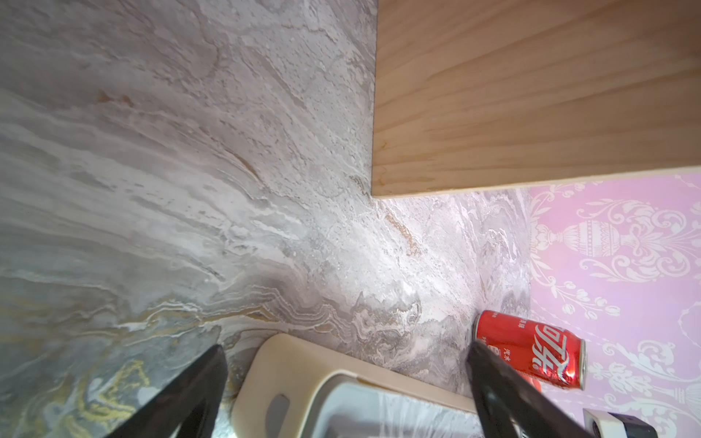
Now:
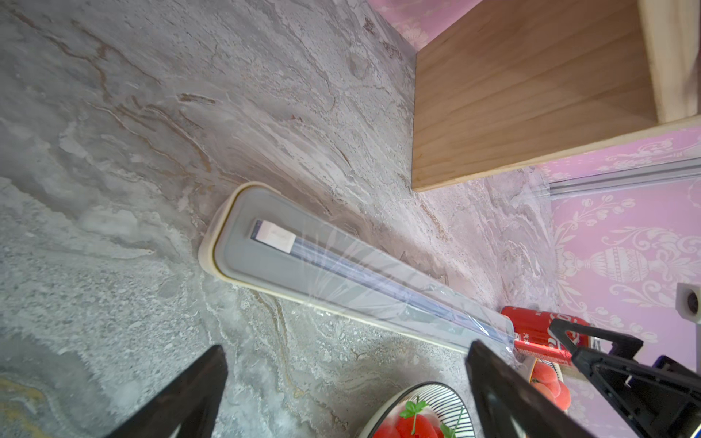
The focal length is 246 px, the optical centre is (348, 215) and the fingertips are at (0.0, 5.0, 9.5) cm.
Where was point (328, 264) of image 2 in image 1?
out of view
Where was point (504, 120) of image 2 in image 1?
[521, 100]
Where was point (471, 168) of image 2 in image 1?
[462, 178]
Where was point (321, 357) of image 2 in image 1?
out of view
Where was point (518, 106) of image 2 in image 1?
[548, 74]
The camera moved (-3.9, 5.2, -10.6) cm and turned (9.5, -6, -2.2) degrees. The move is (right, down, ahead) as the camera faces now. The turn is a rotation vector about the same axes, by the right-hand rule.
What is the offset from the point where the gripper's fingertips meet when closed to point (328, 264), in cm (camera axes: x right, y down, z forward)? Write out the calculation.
Same point in image 1: out of view, so can't triangulate
Estimated depth ~ 15.8 cm
Right of the camera ~ -1.2 cm
Down from the camera ~ 2.9 cm
Offset = (right, down, depth) - fingertips = (-1.2, 2.9, 15.8) - (0.0, 5.0, 9.5) = (-1.2, -2.1, 6.3) cm
Is that point where the fingertips would close? no
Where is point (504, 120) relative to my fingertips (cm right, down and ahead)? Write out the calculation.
Same point in image 1: (521, 100)
Lens distortion: small
Without the rotation = (521, 100) rotated by (-9.5, 6, 2.2) degrees = (554, 147)
Parallax in x = 554 - 504 = 50 px
Pixels from centre = 554 - 348 = 206 px
Depth = (focal length * move right - pixels from centre * move ahead) / parallax = (246 * (-3.9) - 206 * (-10.6)) / 50 = (-959.4 - (-2183.6)) / 50 = 1224.2 / 50 = 24.5 cm
Right of the camera ~ 15.7 cm
Down from the camera ~ -8.8 cm
Offset = (right, down, depth) - fingertips = (15.7, -8.8, 24.5) - (0.0, 5.0, 9.5) = (15.7, -13.8, 15.0) cm
Is that point where the fingertips would close? no
